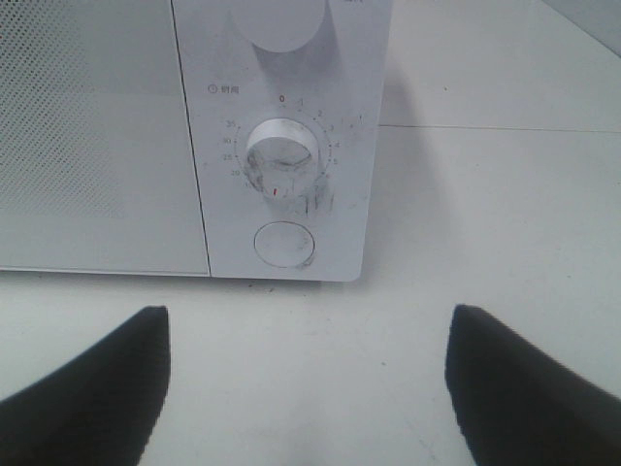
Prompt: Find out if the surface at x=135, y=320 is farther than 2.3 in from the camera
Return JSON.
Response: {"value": true}

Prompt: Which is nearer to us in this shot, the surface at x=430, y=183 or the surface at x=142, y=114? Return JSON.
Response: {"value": "surface at x=142, y=114"}

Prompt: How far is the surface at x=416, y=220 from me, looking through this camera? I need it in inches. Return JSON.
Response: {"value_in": 15.2}

